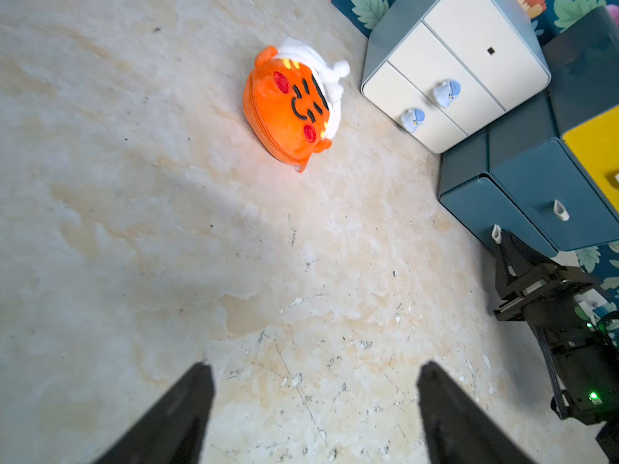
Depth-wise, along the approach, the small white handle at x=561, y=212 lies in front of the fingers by 255 millimetres.
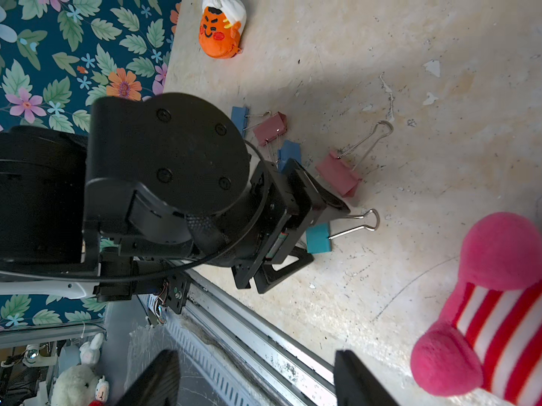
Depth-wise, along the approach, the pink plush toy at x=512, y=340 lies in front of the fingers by 34 millimetres.
